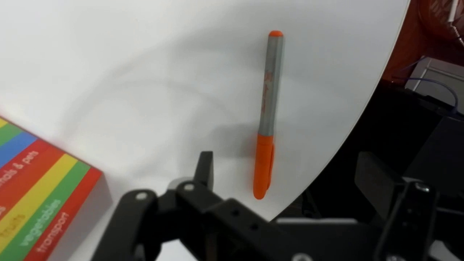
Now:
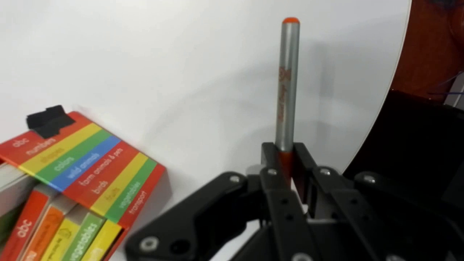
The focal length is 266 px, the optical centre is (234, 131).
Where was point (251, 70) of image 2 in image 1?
[213, 53]
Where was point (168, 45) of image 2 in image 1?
[97, 12]
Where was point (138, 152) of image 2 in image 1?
[63, 153]
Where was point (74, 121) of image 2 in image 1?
out of view
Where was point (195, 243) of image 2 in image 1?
on the gripper
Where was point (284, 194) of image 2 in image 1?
on the gripper
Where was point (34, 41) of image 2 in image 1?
out of view
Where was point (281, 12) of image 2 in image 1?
out of view
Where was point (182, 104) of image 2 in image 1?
[121, 93]
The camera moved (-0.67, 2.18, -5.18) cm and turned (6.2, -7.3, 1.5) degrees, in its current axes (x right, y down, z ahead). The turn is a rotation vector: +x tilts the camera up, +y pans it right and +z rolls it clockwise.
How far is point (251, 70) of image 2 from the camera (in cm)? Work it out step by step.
In image 1: (213, 53)
Lens distortion: small
With the camera's turn undone = (213, 53) rotated by (-6.2, 7.3, -1.5) degrees = (245, 84)
Parallax in y = 84 - 70 = 14 px
Pixels from centre = 84 - 131 = -47 px
Depth = (focal length * move down - pixels from centre * move ahead) / parallax = (266 * 2.18 - (-47) * (-5.18)) / 14 = (579.88 - 243.46) / 14 = 336.42 / 14 = 24.0 cm
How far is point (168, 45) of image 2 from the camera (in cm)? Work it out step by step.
In image 1: (97, 12)
Lens distortion: small
With the camera's turn undone = (97, 12) rotated by (-6.2, 7.3, -1.5) degrees = (139, 53)
Parallax in x = 139 - 168 = -29 px
Pixels from centre = 139 - 234 = -95 px
Depth = (focal length * move right - pixels from centre * move ahead) / parallax = (266 * (-0.67) - (-95) * (-5.18)) / (-29) = (-178.22 - 492.1) / (-29) = -670.32 / (-29) = 23.1 cm
